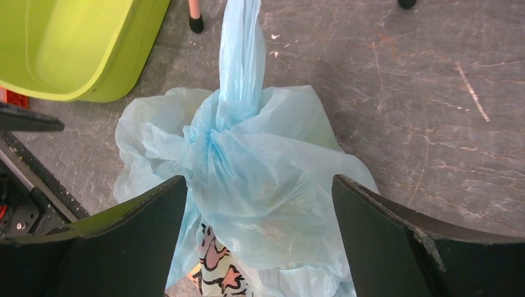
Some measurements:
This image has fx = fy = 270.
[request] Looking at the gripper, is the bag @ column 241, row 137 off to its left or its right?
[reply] left
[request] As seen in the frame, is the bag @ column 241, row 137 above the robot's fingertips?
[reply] yes
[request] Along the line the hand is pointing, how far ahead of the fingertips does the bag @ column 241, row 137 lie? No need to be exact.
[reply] 3 centimetres
